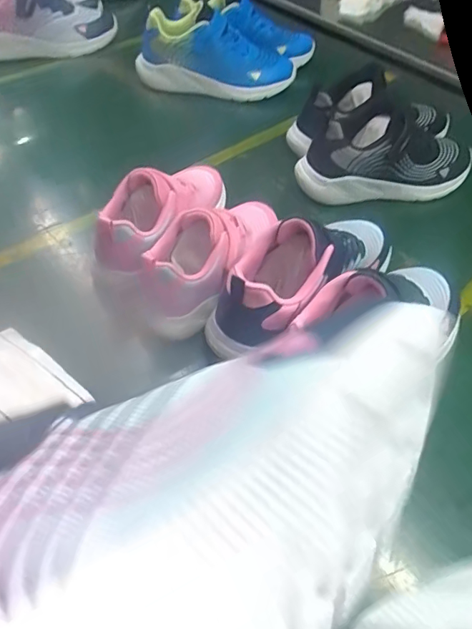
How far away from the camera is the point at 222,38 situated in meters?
0.686

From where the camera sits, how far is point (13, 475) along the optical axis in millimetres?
121

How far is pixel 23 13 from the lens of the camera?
28.89 inches

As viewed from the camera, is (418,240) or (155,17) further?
(418,240)

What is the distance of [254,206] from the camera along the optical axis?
52.9 centimetres

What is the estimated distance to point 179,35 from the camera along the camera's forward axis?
697 mm

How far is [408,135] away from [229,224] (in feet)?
0.805

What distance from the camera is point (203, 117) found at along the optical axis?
80.2 centimetres

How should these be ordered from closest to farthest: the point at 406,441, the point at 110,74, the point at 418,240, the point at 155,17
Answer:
1. the point at 406,441
2. the point at 155,17
3. the point at 110,74
4. the point at 418,240

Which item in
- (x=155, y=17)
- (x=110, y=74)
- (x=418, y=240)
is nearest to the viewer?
(x=155, y=17)

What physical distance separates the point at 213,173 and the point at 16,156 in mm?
511

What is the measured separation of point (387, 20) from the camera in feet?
3.070

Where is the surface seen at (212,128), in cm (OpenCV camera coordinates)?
(-4.0, -32.0, 82.7)

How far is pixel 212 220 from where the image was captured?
0.424 m

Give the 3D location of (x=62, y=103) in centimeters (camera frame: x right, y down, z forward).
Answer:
(-29.7, -36.1, 82.1)

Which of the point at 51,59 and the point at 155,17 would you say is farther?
the point at 51,59

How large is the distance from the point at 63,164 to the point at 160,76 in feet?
0.935

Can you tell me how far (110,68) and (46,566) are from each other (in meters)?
0.793

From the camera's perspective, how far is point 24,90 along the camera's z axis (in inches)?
30.57

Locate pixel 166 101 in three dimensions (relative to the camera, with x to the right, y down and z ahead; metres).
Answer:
(-0.111, -0.337, 0.762)

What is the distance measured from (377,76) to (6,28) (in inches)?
22.60

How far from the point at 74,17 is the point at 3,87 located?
161mm

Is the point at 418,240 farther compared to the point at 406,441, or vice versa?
the point at 418,240
